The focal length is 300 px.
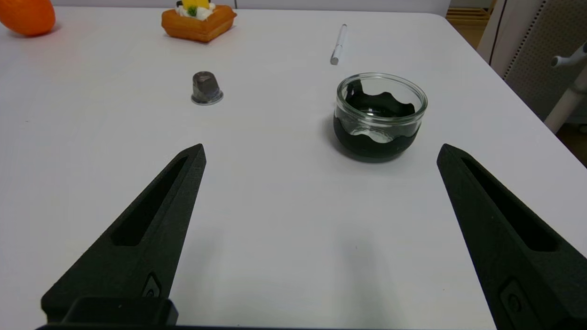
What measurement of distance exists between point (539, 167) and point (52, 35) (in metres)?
0.703

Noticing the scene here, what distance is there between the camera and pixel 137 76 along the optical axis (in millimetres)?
399

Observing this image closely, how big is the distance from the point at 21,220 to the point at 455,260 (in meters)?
0.322

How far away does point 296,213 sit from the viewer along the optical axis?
0.779 feet

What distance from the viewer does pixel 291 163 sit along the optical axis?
27.8 centimetres

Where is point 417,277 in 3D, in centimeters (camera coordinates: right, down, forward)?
(8.1, 7.4, 19.8)

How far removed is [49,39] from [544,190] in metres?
0.691

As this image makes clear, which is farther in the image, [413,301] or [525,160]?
[525,160]

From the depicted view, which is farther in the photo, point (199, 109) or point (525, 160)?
point (199, 109)

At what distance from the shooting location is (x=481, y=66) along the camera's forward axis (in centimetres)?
42.7

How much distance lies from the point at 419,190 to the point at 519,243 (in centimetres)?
18.2

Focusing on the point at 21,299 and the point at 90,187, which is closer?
the point at 21,299

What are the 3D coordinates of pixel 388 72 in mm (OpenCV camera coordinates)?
(128, -125, 412)

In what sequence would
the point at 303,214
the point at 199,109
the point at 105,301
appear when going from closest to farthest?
the point at 105,301
the point at 303,214
the point at 199,109

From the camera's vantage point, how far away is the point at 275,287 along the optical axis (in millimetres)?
194

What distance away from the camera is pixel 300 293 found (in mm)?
191

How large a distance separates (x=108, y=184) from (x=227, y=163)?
0.102m

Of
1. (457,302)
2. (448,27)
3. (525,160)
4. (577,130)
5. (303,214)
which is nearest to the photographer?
(457,302)

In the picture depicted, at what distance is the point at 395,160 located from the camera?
282mm

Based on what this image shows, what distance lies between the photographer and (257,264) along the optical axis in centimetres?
20.5

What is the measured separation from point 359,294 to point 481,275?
10.8 cm

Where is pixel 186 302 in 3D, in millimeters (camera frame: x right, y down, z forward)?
(-66, 86, 187)

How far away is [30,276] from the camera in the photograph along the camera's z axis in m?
0.197
